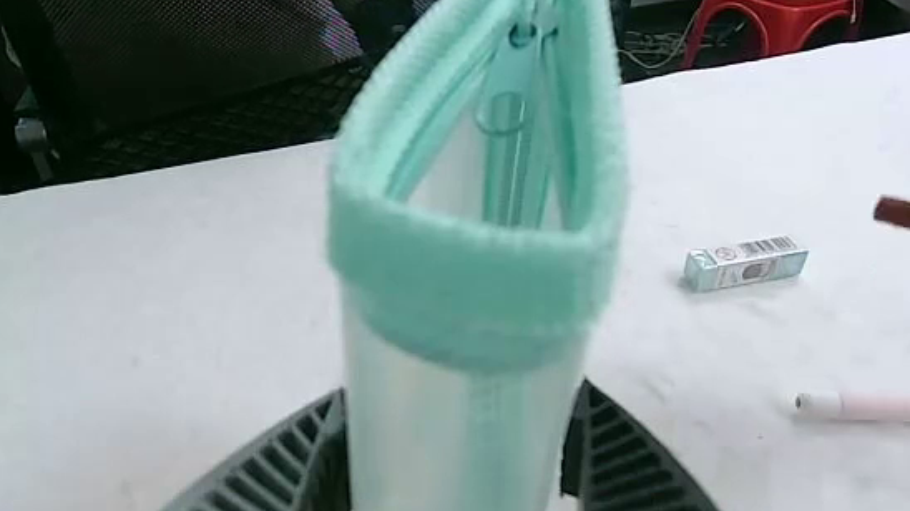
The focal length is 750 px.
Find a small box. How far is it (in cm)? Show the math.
Location: (746, 262)
Edge pixels: (683, 274), (807, 253)
Span in pixels = sqrt((807 - 683)^2 + (274 - 253)^2) = 126 px
True span ≈ 6.0 cm
Depth = focal length * true span / span in pixels = 750 * 6.0 / 126 = 35.7 cm
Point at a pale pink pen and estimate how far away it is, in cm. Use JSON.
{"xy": [864, 403], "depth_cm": 30.7}
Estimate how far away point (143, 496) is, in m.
0.30
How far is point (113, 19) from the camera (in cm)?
58.1
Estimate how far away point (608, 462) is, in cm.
10.5
